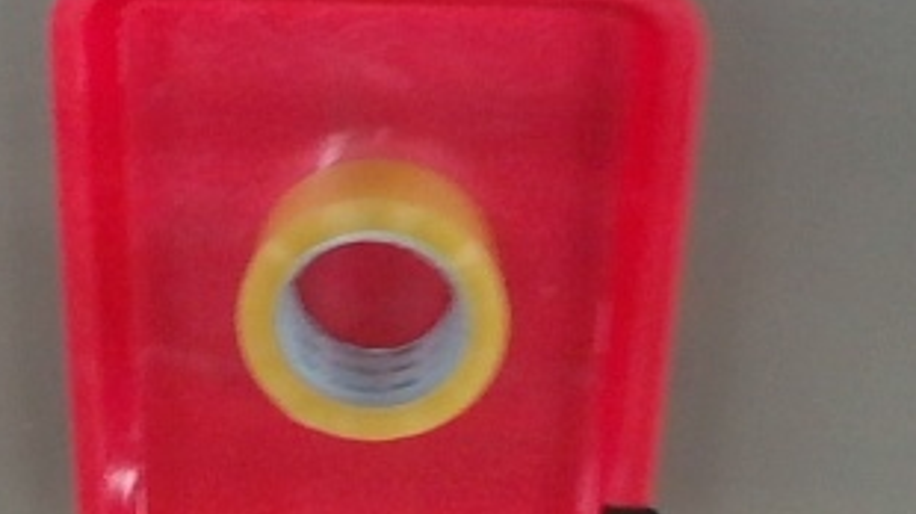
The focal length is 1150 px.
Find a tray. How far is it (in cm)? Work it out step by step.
Location: (134, 293)
Endpoints: (62, 289), (674, 310)
Size in pixels = √((674 − 62)² + (310 − 289)²) = 612 px
Real size ≈ 27.0 cm
Distance = focal length × real size / size in pixels = 1150 × 27.0 / 612 = 50.7 cm
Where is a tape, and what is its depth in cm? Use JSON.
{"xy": [373, 299], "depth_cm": 53.0}
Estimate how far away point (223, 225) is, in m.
0.522
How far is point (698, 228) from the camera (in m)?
0.514
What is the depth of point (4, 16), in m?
0.498
